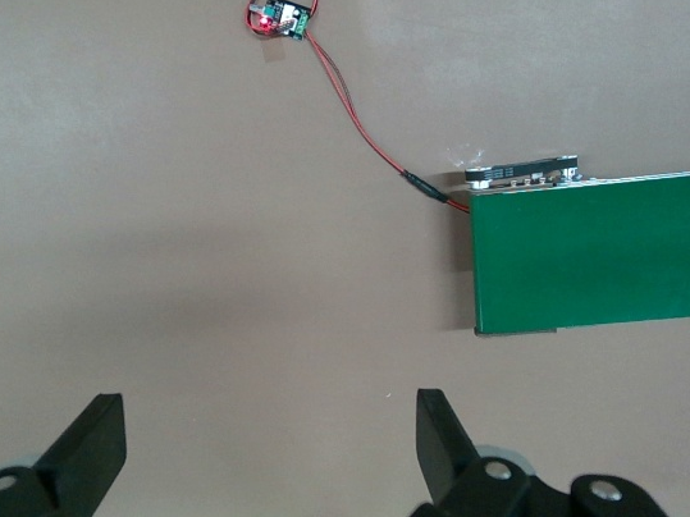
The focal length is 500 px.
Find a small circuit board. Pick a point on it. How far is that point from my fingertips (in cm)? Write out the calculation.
Where the fingertips would meet: at (273, 403), depth ≈ 16.4 cm
Small circuit board: at (282, 14), depth ≈ 53.2 cm
Forward = object depth - fingertip depth = 53.2 - 16.4 = 36.8 cm
Right of the fingertips ≈ -1.4 cm
Down from the fingertips ≈ -27.8 cm
Total distance = √(forward² + right² + down²) = √(36.8² + (-1.4)² + (-27.8)²) = 46.1 cm
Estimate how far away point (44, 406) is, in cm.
64.5
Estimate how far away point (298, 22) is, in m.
0.533
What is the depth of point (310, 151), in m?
0.568
